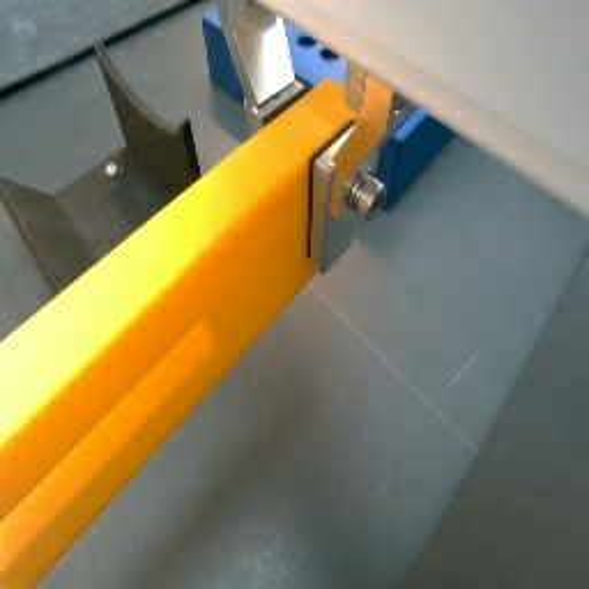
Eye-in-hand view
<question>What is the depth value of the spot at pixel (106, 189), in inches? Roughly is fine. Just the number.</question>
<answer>12</answer>
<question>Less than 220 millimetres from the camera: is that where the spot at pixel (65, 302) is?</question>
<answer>yep</answer>
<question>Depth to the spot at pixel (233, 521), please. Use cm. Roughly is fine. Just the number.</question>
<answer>18</answer>
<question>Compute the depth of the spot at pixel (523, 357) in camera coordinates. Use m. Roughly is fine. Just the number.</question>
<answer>0.22</answer>
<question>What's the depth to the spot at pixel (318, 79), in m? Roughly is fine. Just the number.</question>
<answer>0.28</answer>
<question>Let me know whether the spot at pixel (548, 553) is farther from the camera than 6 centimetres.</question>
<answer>yep</answer>
